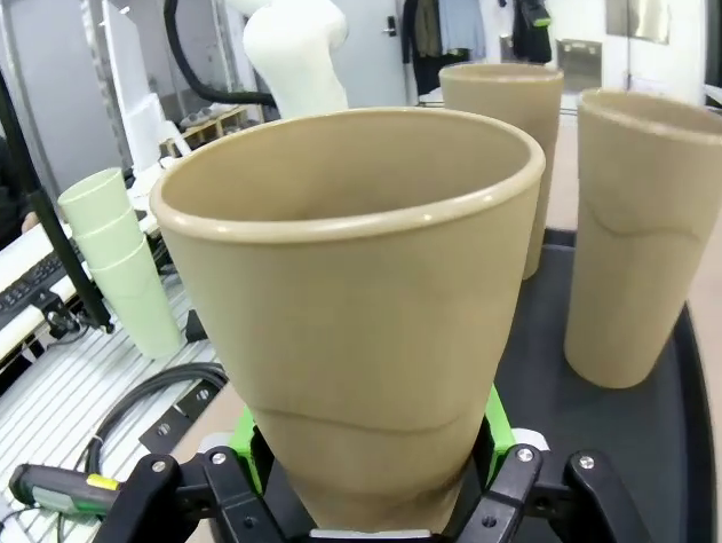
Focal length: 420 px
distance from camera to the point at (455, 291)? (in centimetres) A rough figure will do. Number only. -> 6
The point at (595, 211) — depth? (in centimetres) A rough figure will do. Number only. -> 17
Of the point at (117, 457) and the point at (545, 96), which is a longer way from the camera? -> point at (117, 457)
